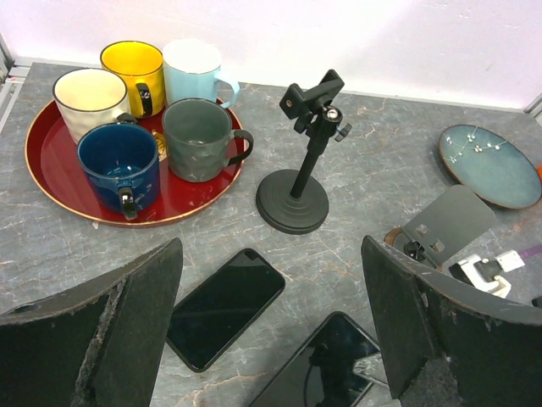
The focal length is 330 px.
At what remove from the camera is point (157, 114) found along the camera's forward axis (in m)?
0.54

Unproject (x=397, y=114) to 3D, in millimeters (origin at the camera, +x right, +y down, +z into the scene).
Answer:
(259, -192, 702)

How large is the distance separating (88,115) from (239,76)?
341mm

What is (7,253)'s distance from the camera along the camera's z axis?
1.251 feet

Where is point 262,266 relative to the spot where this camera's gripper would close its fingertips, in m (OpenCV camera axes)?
(-0.016, 0.061, 0.281)

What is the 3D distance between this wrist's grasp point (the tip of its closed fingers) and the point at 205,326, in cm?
26.5

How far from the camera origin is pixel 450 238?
1.389ft

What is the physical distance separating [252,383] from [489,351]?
0.35m

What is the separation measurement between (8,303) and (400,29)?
29.65 inches

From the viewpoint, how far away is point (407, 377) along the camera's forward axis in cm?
9.8

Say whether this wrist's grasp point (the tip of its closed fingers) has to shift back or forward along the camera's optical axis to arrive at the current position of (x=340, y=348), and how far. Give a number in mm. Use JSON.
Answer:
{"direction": "forward", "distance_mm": 194}

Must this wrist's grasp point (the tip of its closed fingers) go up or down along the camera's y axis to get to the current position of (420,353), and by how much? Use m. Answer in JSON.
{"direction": "down", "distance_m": 0.022}

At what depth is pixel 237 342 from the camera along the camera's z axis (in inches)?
14.94

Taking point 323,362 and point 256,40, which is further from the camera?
point 256,40

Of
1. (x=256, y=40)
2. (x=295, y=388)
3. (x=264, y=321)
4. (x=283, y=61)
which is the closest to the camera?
(x=295, y=388)

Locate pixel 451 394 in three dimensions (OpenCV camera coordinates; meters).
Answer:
(0.041, 0.044, 0.076)

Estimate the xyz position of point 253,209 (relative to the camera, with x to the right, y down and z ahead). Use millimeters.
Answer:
(-32, 7, 487)

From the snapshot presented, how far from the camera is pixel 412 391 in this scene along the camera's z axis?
0.313ft

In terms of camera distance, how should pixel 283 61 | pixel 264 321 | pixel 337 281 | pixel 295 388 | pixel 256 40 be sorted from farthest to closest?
pixel 283 61 > pixel 256 40 > pixel 337 281 > pixel 264 321 > pixel 295 388

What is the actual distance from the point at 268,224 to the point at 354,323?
18.6 centimetres

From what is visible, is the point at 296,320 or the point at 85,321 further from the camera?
the point at 296,320

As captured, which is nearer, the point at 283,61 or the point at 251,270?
the point at 251,270

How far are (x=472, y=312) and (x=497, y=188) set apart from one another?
0.67m

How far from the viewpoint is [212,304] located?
0.39 metres

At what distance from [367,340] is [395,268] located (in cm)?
27.1

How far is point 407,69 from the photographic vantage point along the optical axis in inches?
28.21

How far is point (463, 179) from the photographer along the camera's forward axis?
0.62 m
